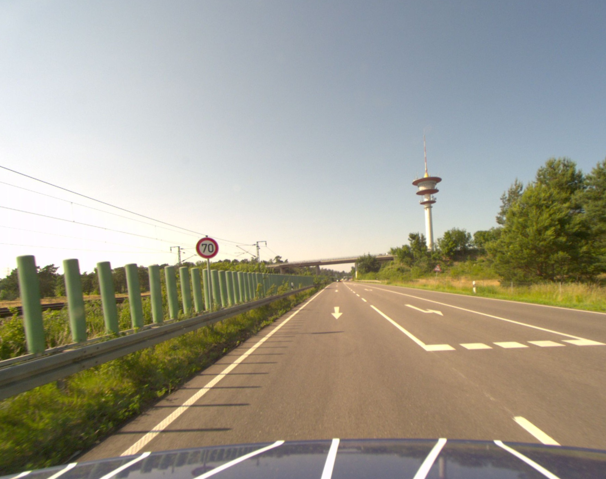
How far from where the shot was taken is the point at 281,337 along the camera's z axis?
348 inches

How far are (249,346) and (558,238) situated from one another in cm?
2589

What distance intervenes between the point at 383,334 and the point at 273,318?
5.33m

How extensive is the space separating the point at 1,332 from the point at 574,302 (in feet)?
70.2

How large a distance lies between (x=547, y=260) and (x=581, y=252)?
2.14m

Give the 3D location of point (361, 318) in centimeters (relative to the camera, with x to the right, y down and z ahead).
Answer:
(239, 324, 1237)

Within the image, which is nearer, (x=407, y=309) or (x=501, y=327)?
(x=501, y=327)

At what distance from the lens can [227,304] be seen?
10.5 m

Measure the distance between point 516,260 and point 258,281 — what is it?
1934 centimetres

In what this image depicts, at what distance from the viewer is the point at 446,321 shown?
34.7 ft

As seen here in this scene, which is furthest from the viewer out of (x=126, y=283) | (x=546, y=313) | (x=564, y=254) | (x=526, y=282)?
(x=526, y=282)

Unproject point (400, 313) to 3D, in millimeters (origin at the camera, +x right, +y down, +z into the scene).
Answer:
(4377, 3305, 13391)

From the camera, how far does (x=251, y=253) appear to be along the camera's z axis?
53.8 metres

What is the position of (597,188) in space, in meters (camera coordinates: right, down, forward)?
(21.86, -3.77, 21.91)

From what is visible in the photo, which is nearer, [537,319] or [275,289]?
[537,319]

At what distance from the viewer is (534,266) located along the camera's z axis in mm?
21945

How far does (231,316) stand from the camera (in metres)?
10.1

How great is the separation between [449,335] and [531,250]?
1971cm

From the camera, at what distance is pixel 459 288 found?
29.3m

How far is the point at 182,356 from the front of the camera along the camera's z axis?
6889 millimetres

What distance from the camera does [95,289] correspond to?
537 centimetres

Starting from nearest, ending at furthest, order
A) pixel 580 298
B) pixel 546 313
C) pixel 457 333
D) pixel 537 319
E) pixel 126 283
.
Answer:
pixel 126 283
pixel 457 333
pixel 537 319
pixel 546 313
pixel 580 298
